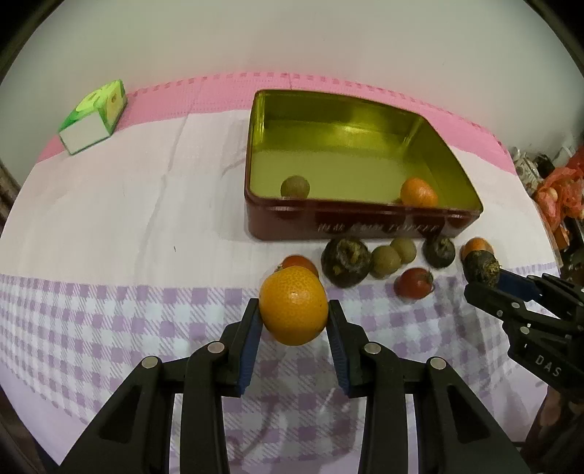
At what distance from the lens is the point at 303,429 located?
120 mm

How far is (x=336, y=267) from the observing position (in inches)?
6.40

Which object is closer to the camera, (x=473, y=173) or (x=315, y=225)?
(x=315, y=225)

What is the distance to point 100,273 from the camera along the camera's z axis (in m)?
0.151

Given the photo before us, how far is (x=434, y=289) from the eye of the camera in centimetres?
18.0

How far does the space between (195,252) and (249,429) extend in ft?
0.474

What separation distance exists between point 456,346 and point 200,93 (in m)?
0.492

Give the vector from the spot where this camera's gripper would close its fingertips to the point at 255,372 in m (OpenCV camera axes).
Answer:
(-0.026, 0.053, 0.007)

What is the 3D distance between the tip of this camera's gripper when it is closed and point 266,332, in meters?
0.038

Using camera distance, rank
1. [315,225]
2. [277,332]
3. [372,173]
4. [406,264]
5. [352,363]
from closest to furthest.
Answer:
[352,363]
[277,332]
[315,225]
[406,264]
[372,173]

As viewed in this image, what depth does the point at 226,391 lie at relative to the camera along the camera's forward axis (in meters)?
0.065

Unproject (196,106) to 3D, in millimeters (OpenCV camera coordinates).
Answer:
(-149, -216, 273)

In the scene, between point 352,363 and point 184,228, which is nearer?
point 352,363

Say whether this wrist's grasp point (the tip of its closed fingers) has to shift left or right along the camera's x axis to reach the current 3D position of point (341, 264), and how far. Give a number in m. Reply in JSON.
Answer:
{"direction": "right", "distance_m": 0.035}

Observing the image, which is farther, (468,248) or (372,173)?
(372,173)

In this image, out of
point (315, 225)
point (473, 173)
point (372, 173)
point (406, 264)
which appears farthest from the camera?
point (473, 173)

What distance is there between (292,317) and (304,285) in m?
0.016

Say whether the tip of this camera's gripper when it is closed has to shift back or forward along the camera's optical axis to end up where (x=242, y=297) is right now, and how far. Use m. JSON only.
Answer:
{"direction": "forward", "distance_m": 0.030}

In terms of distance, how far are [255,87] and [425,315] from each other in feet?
1.329

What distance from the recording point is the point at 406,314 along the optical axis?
166 millimetres

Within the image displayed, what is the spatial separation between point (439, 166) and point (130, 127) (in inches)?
18.07

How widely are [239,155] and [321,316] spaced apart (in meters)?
0.195

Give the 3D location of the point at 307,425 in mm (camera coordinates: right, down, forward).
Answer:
(10, 127, 122)

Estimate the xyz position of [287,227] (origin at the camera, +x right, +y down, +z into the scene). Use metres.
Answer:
(-0.004, -0.014, 0.166)

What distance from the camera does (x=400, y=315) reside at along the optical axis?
0.544 feet

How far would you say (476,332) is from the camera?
0.161 meters

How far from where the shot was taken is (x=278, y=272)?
113 mm
